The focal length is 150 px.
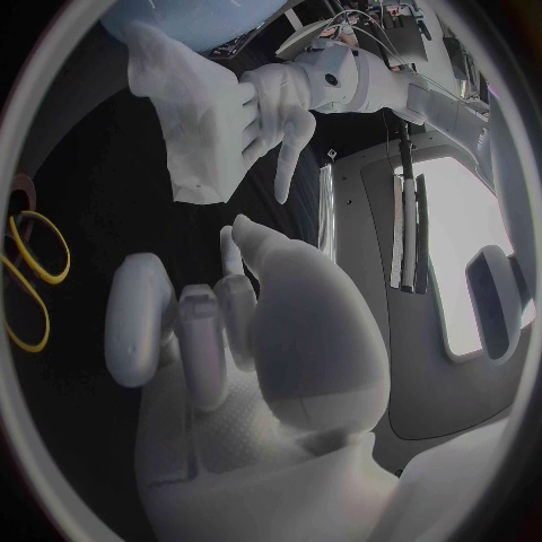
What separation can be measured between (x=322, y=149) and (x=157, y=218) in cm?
281.8

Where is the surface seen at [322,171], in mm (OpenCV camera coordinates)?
(1005, -1432, 2409)

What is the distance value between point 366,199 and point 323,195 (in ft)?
2.088

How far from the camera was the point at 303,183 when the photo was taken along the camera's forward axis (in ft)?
5.294

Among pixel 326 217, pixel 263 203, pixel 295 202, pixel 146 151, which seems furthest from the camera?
pixel 326 217

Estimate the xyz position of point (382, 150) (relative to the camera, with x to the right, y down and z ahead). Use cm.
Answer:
(197.5, -163.8, 184.4)

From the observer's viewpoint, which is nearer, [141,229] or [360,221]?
[141,229]

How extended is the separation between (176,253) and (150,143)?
1.237 ft

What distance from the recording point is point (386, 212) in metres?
1.430

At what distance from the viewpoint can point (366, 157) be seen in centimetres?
199.3

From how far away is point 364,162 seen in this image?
1980 mm

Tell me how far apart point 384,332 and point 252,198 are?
131.5 cm

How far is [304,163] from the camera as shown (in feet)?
5.782

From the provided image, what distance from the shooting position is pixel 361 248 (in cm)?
143.7

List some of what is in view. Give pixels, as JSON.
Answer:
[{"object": "mask", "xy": [186, 113]}]

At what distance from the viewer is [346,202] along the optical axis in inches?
71.76

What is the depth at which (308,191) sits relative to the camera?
5.687 ft

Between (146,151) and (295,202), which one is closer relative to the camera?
(146,151)
